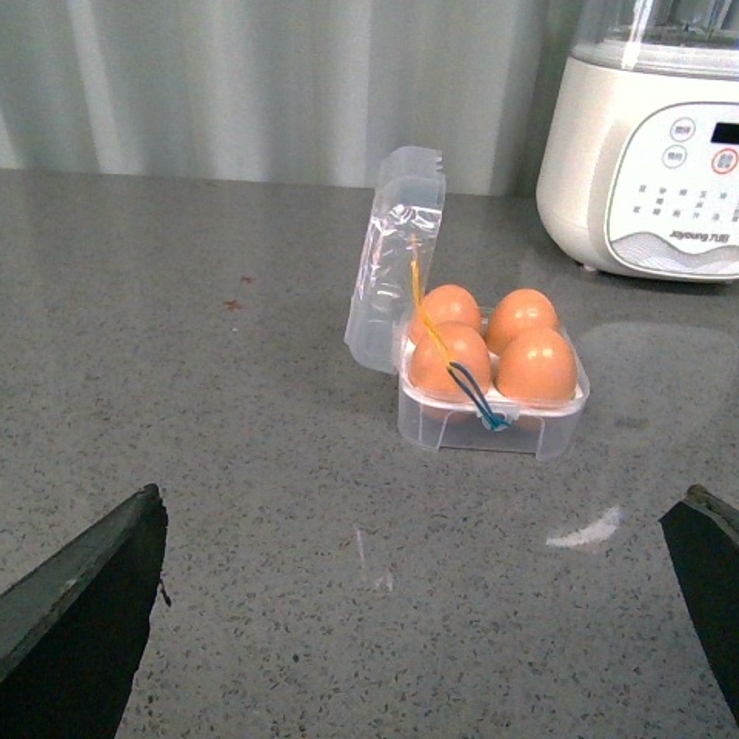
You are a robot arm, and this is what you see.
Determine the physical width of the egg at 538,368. about 38 millimeters
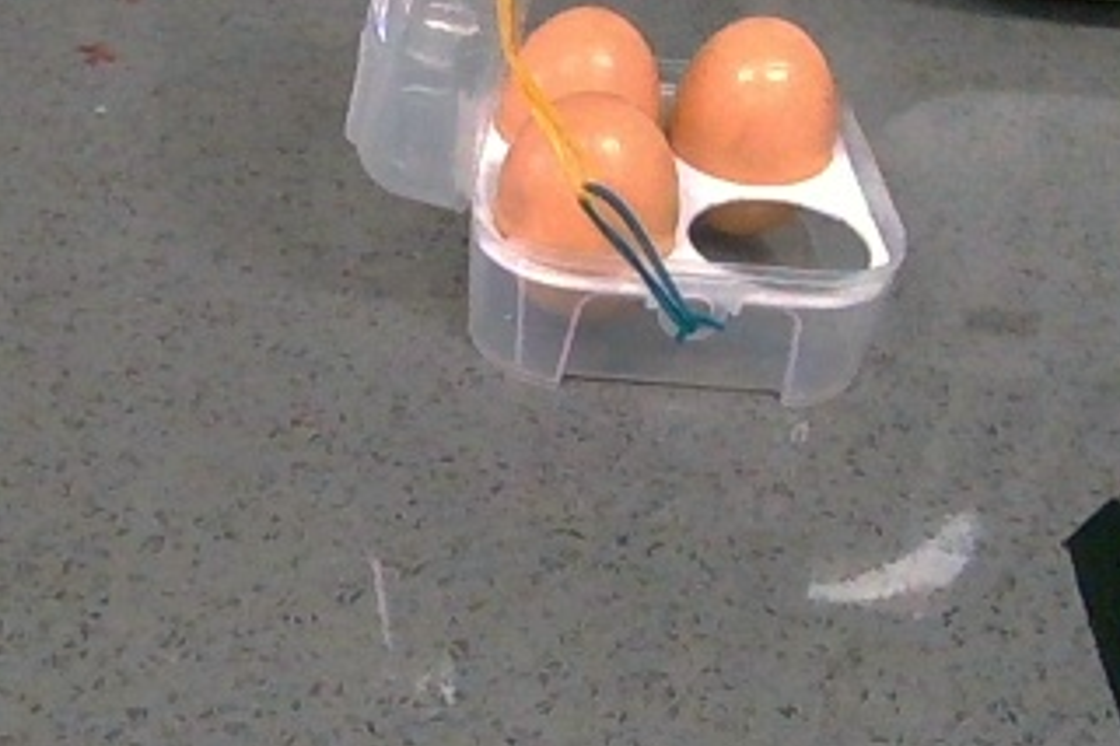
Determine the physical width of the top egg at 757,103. about 39 millimeters
